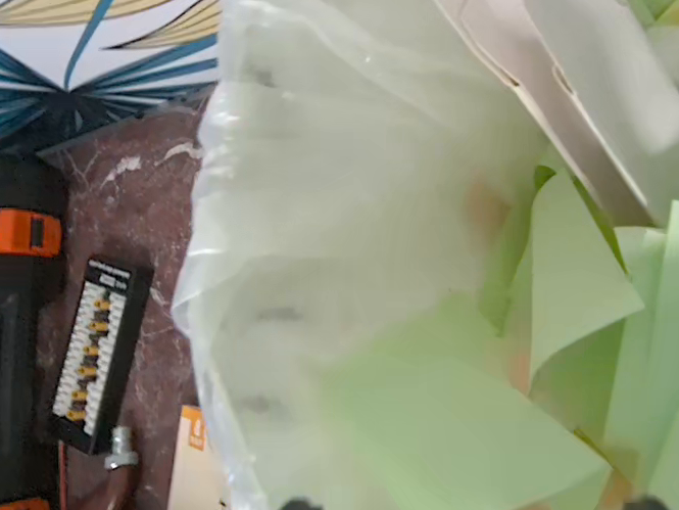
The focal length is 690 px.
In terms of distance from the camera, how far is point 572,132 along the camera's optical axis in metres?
0.192

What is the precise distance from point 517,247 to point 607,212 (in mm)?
52

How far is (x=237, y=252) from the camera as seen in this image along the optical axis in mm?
165

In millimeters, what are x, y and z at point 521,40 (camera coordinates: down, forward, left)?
(-56, 181, -51)

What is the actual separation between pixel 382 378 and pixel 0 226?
57.0 cm

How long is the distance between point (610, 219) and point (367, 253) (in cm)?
7.8

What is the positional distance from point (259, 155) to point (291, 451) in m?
0.062

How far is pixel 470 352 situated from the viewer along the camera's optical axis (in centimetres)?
21.5

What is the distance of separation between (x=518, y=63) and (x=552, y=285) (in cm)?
6.2

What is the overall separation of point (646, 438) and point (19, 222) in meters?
0.622

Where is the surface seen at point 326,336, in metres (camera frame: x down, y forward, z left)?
(0.018, 0.182, 0.001)

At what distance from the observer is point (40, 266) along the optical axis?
2.266ft

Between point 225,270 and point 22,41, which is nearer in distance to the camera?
point 225,270

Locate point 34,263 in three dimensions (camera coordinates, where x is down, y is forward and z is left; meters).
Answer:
(-0.001, 0.687, 0.263)

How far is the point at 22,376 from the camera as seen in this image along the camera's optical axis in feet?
2.177

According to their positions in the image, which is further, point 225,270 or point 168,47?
point 168,47

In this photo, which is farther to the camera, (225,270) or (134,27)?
(134,27)

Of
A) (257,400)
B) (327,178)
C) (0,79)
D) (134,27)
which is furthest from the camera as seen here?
(0,79)

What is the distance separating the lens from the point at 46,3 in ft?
1.709

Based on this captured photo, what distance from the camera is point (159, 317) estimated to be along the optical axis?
0.627m

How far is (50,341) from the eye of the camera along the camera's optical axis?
71.5 centimetres

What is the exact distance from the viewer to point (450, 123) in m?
0.205

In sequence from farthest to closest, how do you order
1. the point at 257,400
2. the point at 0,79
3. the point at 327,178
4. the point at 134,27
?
the point at 0,79
the point at 134,27
the point at 327,178
the point at 257,400
